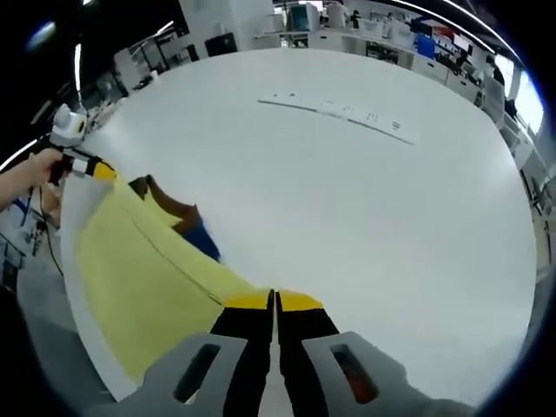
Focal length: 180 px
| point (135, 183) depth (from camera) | 23.7 centimetres |
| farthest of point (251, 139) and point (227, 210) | point (251, 139) |
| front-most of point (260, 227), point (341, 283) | point (341, 283) |
